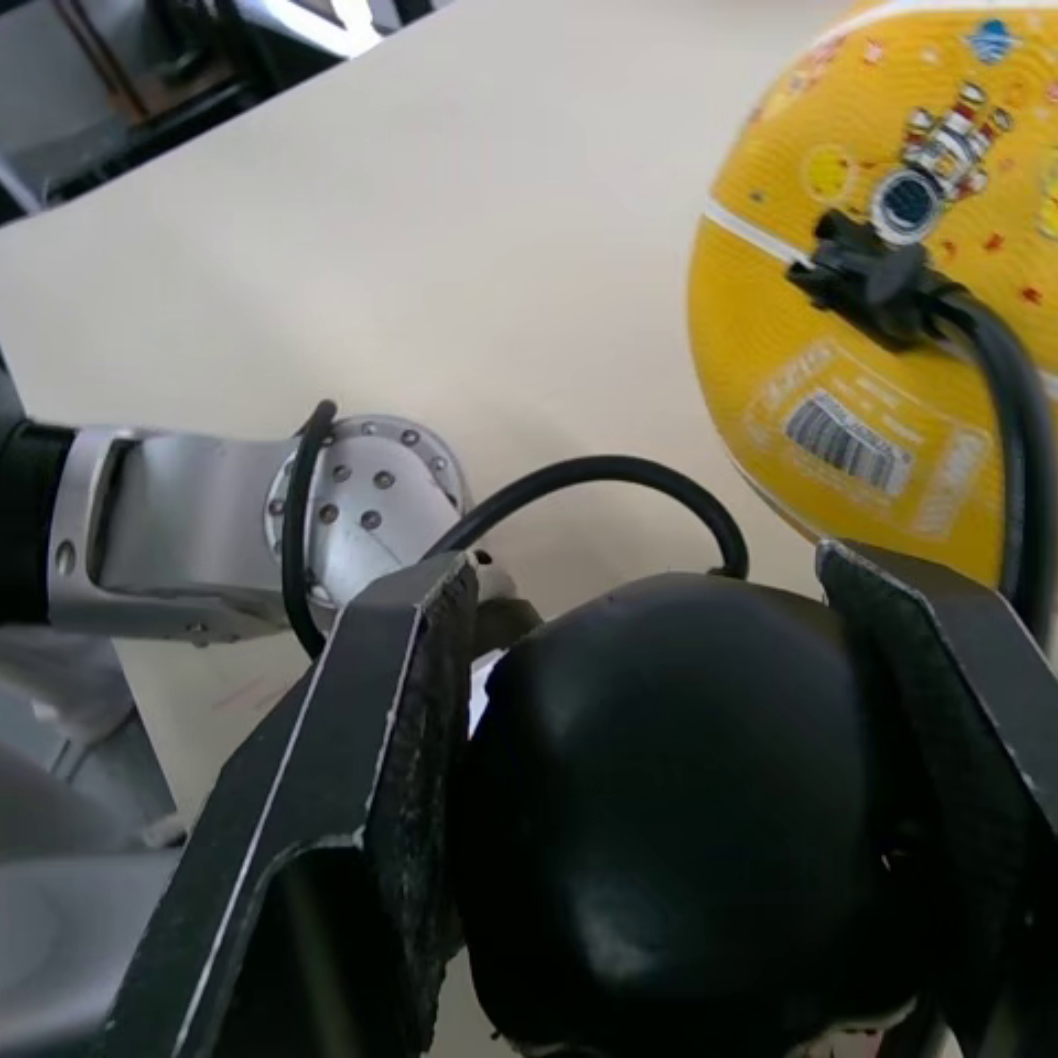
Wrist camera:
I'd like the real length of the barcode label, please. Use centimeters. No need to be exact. 3 cm
